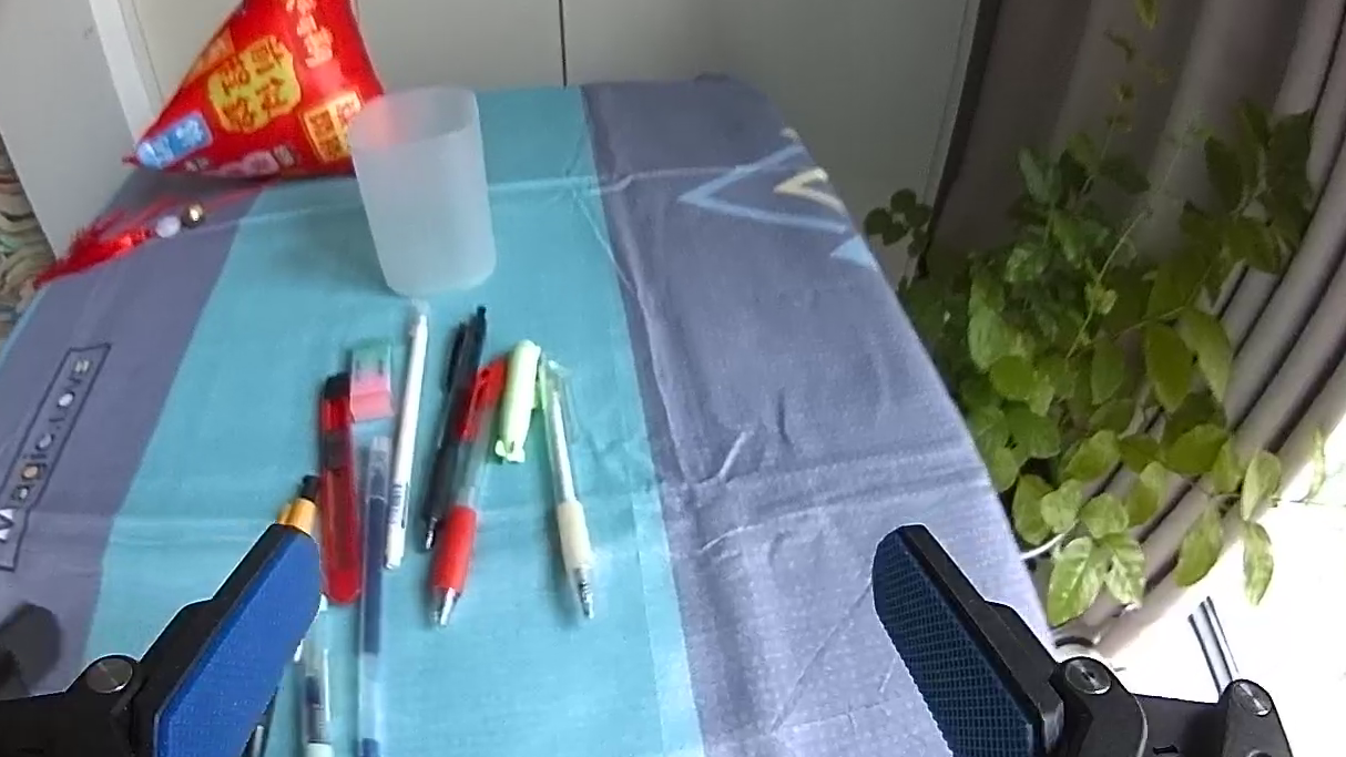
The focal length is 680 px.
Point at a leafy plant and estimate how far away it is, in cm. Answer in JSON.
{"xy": [1145, 351], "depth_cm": 44.9}
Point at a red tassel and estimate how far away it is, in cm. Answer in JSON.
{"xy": [120, 242], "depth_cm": 41.7}
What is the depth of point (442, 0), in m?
0.692
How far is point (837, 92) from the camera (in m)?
0.808
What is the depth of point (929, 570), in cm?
8.9
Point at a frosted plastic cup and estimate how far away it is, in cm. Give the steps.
Location: (425, 193)
Opposite edges: (362, 203), (488, 182)
Size in pixels = √((488 - 362)² + (203 - 182)²) = 128 px
Actual size ≈ 6.6 cm
Depth = focal length × actual size / size in pixels = 680 × 6.6 / 128 = 35.1 cm
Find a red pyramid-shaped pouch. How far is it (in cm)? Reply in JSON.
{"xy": [272, 77], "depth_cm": 40.0}
